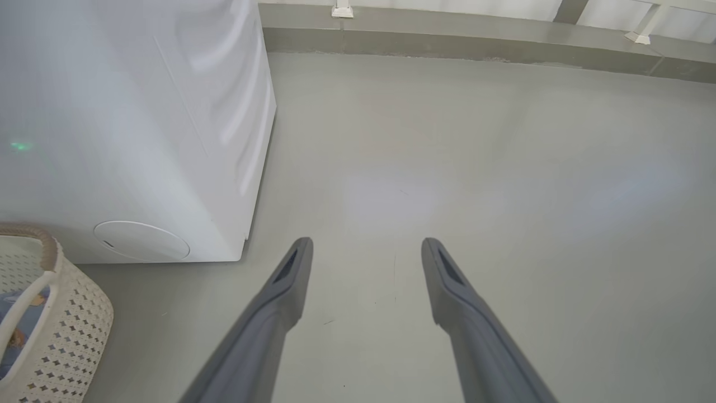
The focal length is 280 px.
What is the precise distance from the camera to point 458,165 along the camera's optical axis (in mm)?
570

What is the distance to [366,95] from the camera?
0.727 m

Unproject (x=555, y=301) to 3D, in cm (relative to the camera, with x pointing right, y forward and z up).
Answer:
(29.4, 39.7, -14.7)

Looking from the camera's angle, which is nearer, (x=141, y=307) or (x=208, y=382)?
(x=208, y=382)

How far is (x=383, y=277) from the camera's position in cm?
40.8

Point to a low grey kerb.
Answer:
(448, 39)

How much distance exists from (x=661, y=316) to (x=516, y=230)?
23.6 centimetres

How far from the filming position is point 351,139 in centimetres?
60.8

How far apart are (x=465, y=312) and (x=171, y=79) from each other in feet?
0.868

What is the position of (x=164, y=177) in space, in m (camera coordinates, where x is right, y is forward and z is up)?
(-0.175, 0.250, 0.022)

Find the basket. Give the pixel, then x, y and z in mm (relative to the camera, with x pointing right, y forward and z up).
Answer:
[72, 325], at (-298, 275, -130)

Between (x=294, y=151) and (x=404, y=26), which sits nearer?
(x=294, y=151)

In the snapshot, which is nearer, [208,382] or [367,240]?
[208,382]

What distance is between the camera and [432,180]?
53.9 centimetres

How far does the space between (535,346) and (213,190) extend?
1.464 feet

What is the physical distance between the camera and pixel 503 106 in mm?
729

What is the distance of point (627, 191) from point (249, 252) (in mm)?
744

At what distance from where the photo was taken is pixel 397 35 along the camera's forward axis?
842 mm

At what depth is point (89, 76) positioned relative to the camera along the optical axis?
174 millimetres
